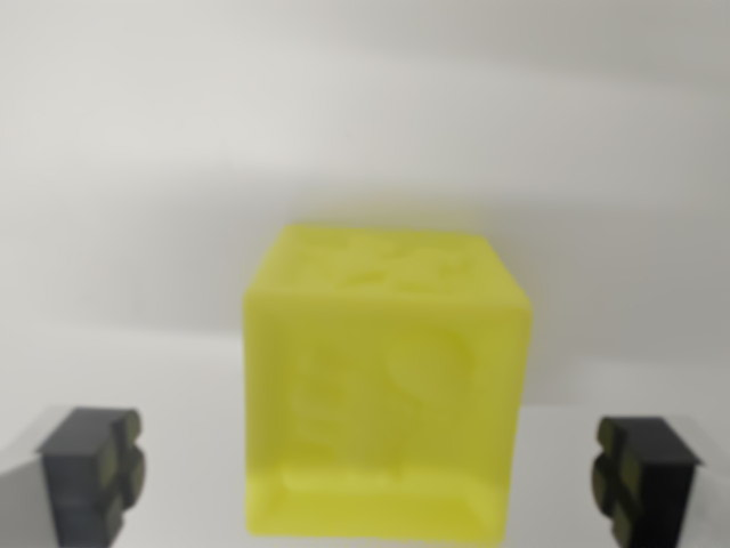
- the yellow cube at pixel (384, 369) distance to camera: 10.9 centimeters.
